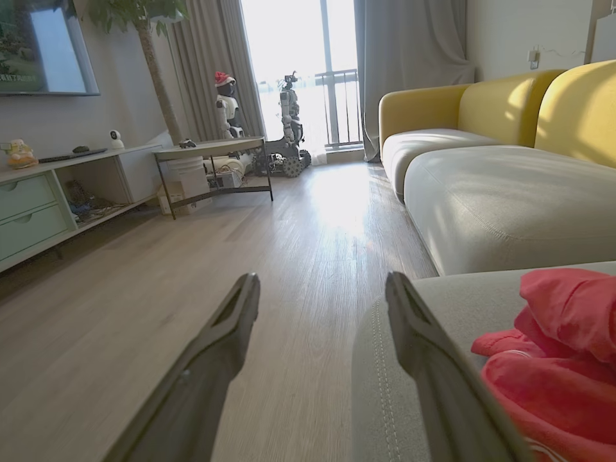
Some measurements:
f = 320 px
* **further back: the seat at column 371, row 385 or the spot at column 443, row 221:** spot at column 443, row 221
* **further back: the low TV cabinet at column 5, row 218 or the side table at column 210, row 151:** side table
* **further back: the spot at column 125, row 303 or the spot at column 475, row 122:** spot at column 475, row 122
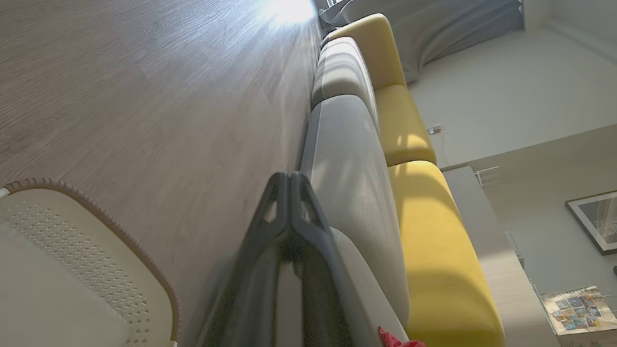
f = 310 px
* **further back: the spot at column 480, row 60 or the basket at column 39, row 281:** spot at column 480, row 60
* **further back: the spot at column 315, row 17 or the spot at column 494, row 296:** spot at column 315, row 17
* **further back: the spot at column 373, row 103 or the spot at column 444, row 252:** spot at column 373, row 103
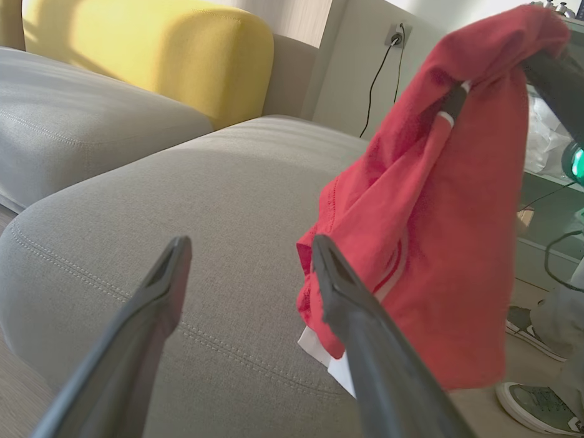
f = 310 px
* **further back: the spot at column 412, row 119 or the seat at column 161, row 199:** seat at column 161, row 199
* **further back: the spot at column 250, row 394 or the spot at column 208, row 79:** spot at column 208, row 79
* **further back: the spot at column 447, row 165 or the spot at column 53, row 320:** spot at column 53, row 320
